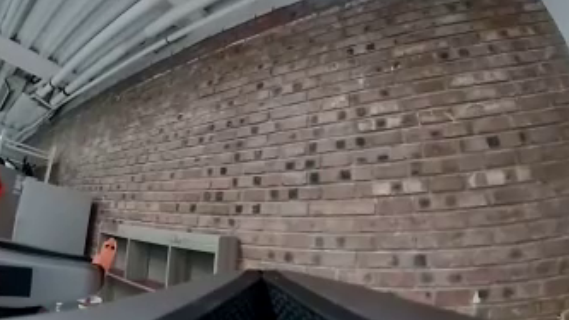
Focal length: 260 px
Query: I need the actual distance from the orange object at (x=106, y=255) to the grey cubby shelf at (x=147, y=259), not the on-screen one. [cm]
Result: 122.9 centimeters
